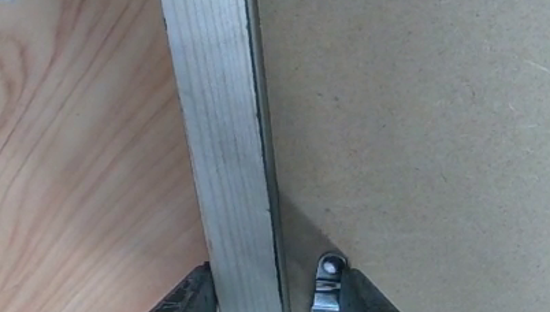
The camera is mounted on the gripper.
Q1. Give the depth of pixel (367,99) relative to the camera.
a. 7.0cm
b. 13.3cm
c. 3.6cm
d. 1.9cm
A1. b. 13.3cm

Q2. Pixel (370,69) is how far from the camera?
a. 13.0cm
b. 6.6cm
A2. a. 13.0cm

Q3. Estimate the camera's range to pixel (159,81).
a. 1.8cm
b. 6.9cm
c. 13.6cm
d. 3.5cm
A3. c. 13.6cm

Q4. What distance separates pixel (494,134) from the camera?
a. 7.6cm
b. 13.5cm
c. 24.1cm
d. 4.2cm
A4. b. 13.5cm

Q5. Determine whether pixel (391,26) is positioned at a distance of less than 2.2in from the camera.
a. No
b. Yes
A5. a. No

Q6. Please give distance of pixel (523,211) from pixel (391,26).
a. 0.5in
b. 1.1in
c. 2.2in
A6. c. 2.2in

